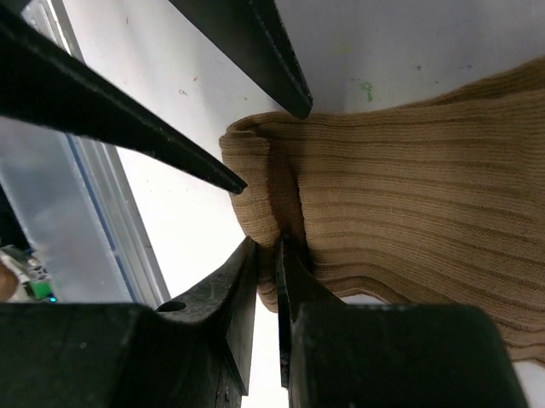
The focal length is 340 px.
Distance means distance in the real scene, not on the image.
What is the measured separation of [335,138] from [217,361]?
85 mm

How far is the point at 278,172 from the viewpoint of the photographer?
0.13 m

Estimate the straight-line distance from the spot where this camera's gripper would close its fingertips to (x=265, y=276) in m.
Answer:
0.02

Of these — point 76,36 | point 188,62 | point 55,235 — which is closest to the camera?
point 188,62

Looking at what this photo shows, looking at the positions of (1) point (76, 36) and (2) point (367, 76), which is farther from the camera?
(1) point (76, 36)

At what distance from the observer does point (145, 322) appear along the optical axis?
0.126ft

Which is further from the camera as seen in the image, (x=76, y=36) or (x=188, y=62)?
(x=76, y=36)

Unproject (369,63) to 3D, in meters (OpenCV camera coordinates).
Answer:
(0.030, -0.046, 0.111)

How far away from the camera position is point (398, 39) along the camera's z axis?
102 mm

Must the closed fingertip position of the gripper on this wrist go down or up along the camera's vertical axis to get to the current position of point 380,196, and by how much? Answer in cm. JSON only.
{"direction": "up", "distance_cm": 2.0}

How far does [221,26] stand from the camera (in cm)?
9.1

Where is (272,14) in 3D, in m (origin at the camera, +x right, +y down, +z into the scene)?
(-0.002, -0.045, 0.080)

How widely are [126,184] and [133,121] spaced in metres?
0.22

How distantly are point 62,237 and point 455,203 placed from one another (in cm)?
51.5

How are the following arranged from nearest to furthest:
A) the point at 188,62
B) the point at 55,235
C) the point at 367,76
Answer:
the point at 367,76 → the point at 188,62 → the point at 55,235

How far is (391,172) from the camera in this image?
111 mm

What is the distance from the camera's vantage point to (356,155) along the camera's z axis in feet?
0.39

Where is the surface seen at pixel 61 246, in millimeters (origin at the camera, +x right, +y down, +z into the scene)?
(-321, 65, 488)

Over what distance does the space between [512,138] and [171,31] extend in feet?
0.52

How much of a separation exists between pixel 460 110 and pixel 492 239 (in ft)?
0.12

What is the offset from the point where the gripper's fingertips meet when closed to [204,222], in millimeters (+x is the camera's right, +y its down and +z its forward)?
(-42, -6, 64)

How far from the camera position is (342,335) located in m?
0.03

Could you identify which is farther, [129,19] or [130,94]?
[130,94]

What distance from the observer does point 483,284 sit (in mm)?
99

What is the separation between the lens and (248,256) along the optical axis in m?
0.12

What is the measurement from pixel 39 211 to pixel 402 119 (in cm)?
56.6

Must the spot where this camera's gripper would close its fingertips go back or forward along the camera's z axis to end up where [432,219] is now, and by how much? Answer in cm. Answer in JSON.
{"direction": "back", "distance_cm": 4.2}
